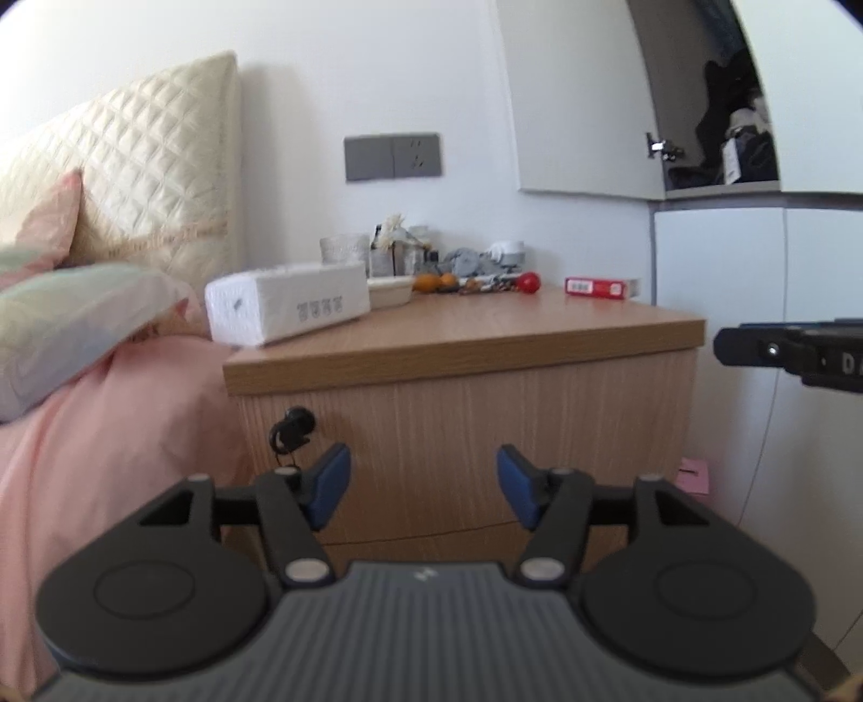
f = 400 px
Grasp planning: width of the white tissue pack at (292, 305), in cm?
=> 5.8 cm.
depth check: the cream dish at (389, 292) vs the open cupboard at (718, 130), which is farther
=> The open cupboard.
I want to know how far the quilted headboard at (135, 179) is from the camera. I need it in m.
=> 0.462 m.
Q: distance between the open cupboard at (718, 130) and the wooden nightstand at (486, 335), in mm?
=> 890 mm.
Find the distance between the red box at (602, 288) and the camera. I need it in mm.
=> 444 mm.
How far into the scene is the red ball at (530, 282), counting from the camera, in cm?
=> 51.5 cm.
